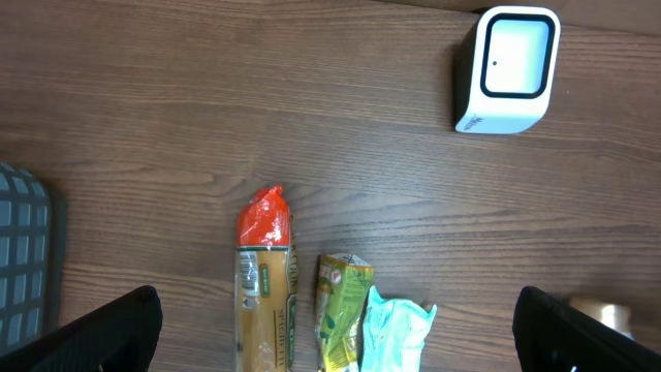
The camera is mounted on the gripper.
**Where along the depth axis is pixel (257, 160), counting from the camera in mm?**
~411 mm

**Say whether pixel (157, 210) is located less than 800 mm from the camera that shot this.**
yes

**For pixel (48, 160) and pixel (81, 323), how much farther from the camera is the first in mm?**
~334 mm

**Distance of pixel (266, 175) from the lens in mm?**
~410 mm

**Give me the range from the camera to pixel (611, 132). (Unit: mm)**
~428 mm

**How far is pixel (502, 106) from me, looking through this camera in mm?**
~364 mm

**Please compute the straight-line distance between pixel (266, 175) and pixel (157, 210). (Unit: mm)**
~137 mm

